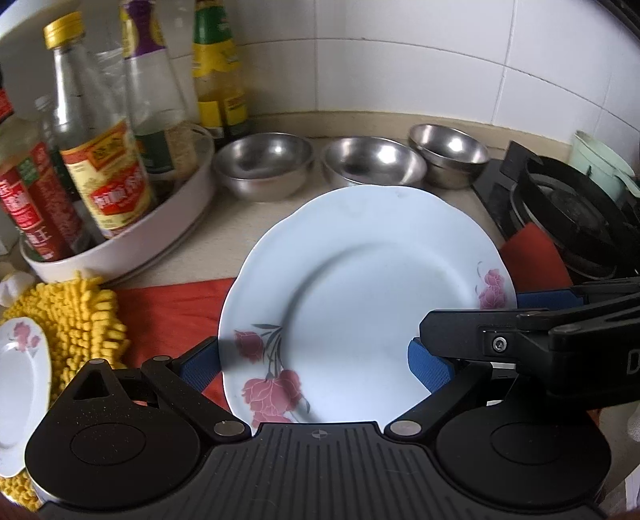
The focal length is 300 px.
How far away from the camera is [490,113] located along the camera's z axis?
41.6 centimetres

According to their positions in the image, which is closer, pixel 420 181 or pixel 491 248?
pixel 491 248

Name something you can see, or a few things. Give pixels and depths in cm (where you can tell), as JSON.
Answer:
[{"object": "yellow mop cloth", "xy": [80, 316], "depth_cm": 20.1}, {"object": "black gas stove", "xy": [568, 212]}, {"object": "pale green pot", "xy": [600, 164]}]

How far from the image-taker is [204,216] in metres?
0.32

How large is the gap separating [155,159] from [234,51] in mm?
184

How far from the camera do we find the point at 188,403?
0.07 meters

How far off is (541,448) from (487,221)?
0.33 meters

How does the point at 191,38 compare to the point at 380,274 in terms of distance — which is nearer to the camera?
the point at 380,274

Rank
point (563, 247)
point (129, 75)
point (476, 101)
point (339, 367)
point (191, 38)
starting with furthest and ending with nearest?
point (476, 101) → point (191, 38) → point (563, 247) → point (129, 75) → point (339, 367)

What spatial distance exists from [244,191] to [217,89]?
15.7 cm

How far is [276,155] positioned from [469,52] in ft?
1.17

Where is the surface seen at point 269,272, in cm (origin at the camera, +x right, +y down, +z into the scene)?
(-2.3, 0.1, 14.2)

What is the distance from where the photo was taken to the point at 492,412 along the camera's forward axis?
61 millimetres

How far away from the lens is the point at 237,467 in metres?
0.05

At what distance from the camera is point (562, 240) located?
0.25 meters

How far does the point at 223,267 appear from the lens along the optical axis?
0.27 metres

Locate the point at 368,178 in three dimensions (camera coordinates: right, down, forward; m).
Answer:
(0.057, -0.106, 0.326)

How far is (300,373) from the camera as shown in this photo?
0.14 m
